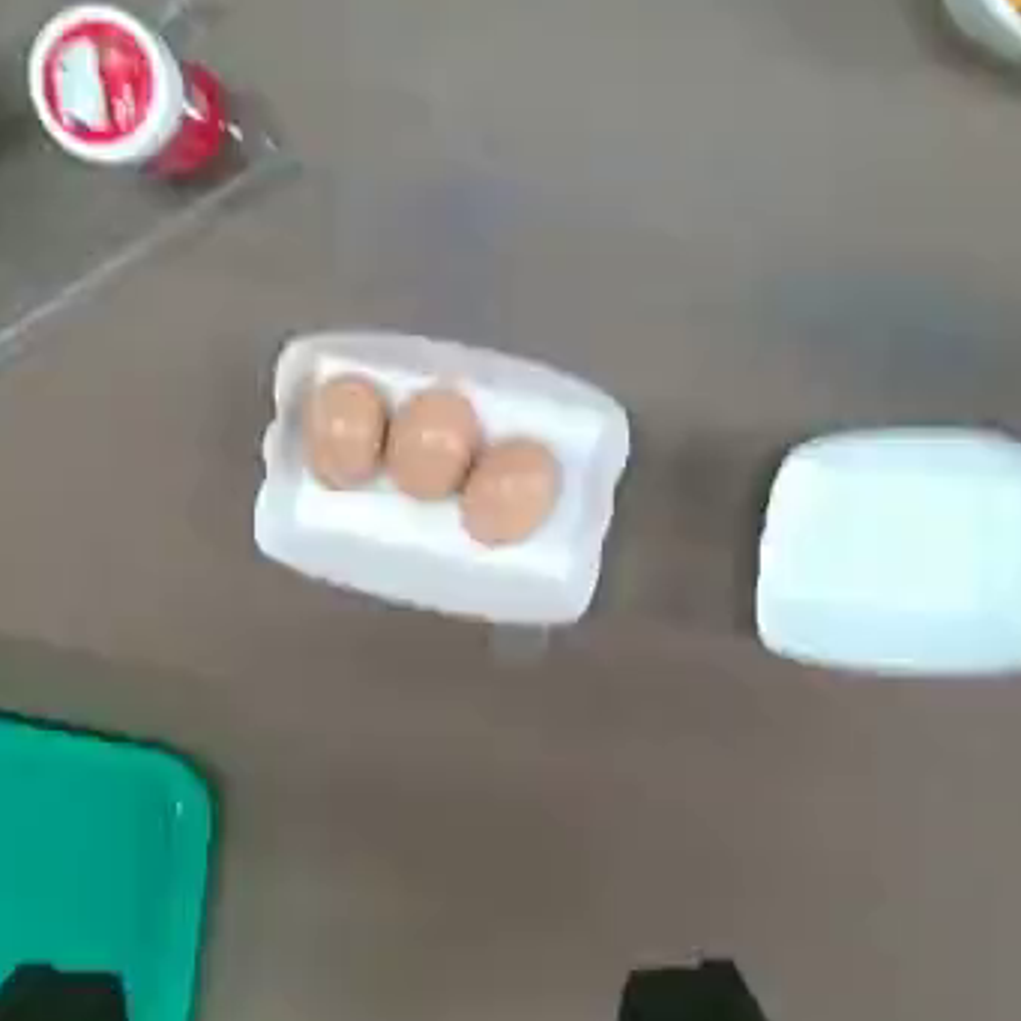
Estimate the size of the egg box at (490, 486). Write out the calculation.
True size ≈ 17.8 cm
Edges: (264, 441), (613, 511)
Size in the image = √((613 - 264)² + (511 - 441)²) = 356 px
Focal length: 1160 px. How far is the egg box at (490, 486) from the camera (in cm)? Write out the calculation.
Distance from the camera = focal length · true size / size in the image = 1160 · 17.8 / 356 = 58.0 cm
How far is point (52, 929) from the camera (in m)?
0.69
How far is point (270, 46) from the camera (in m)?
0.54
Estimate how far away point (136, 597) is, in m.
0.63
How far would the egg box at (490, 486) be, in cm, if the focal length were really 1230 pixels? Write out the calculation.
Distance from the camera = focal length · true size / size in the image = 1230 · 17.8 / 356 = 61.5 cm
